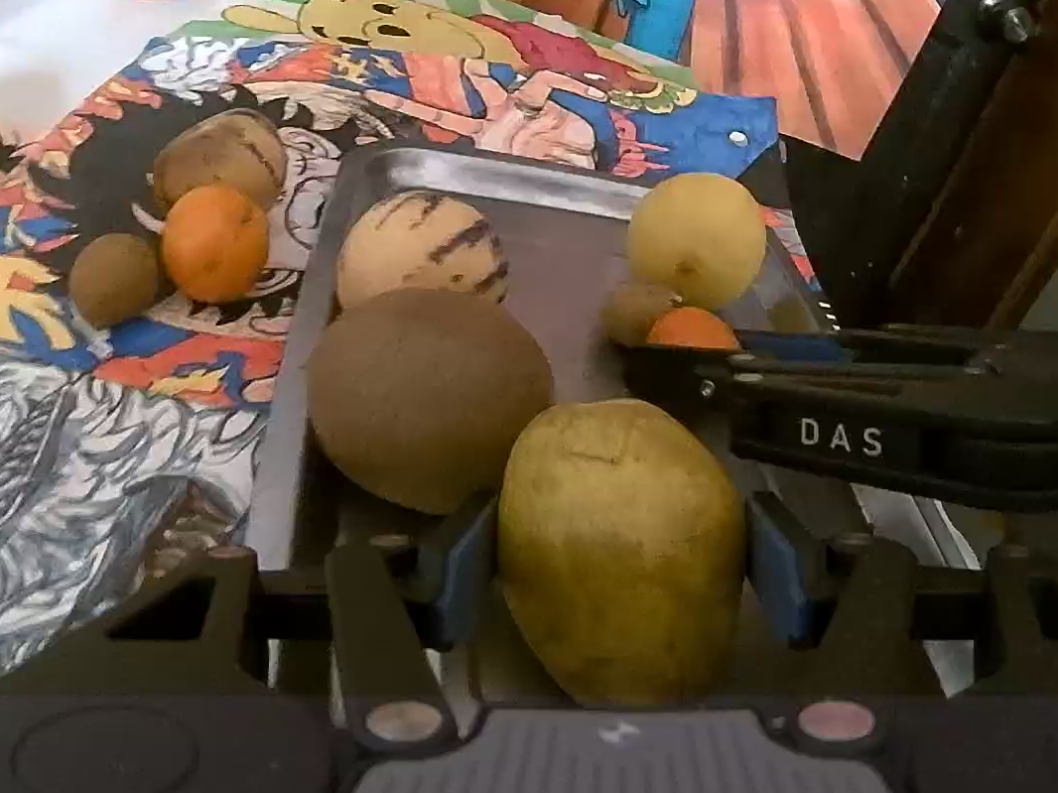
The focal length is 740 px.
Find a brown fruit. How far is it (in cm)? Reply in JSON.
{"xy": [424, 385], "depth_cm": 16.4}
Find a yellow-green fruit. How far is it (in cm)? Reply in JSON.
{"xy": [622, 529], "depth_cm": 11.8}
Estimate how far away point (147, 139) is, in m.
0.266
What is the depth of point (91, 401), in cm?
16.1
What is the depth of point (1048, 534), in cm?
16.0
